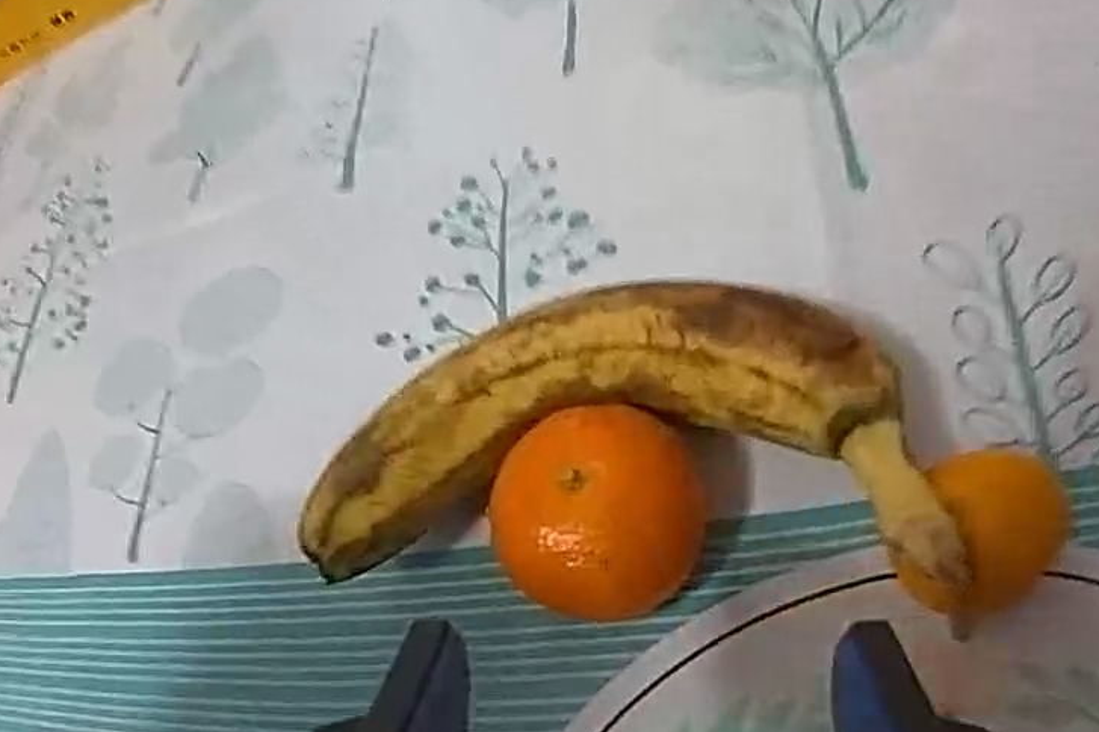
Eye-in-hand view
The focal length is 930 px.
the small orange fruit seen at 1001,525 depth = 159 millimeters.
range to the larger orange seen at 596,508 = 177 millimeters.
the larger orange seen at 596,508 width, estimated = 45 millimeters.
